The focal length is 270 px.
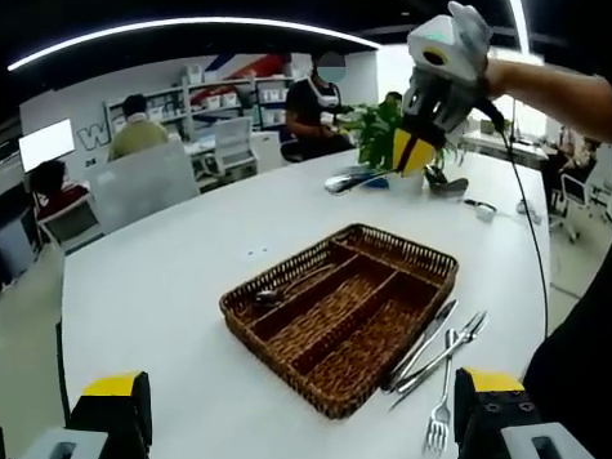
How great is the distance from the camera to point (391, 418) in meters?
0.246

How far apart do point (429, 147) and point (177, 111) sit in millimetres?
5405

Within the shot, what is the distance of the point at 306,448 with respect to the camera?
221 mm

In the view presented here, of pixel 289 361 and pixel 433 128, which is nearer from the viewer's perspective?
pixel 433 128

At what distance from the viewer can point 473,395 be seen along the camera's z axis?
73 millimetres

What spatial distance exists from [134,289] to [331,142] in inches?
57.80

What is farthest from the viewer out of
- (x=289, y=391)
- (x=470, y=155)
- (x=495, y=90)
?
(x=470, y=155)

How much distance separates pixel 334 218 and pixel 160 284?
47.4 centimetres

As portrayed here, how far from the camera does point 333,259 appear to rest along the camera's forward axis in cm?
53.3

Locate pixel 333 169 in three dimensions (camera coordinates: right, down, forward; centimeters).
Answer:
(12.6, -27.9, 124.2)

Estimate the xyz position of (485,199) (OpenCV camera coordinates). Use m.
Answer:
(0.660, -0.130, 0.848)

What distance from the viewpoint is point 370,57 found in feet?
16.789

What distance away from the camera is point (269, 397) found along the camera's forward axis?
284 mm

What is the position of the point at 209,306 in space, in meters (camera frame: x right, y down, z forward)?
(-0.171, 0.133, 0.447)

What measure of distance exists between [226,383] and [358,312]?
212mm

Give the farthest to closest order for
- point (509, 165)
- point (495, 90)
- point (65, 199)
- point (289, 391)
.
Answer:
point (509, 165), point (65, 199), point (289, 391), point (495, 90)

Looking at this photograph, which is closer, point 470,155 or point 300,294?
point 300,294

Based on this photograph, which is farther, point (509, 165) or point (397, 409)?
point (509, 165)

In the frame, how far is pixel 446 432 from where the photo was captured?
0.214m

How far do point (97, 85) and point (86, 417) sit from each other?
18.435ft

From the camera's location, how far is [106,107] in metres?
3.570

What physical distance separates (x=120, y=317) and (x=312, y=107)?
1.557 metres

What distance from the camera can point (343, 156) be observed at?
1.509 meters
